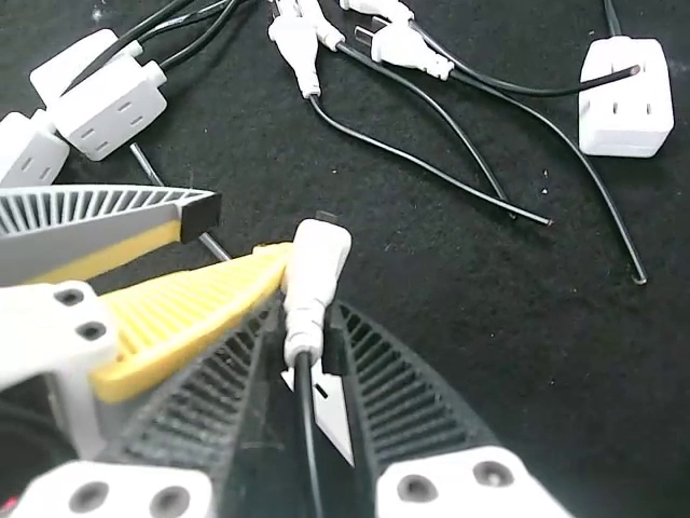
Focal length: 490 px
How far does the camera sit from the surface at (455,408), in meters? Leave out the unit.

0.090

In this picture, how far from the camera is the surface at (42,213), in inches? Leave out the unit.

4.9

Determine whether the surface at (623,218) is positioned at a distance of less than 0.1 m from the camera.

no

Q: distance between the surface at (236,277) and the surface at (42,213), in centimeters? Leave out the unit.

5.2

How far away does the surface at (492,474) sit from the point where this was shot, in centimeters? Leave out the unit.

7.7

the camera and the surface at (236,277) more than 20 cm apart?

no

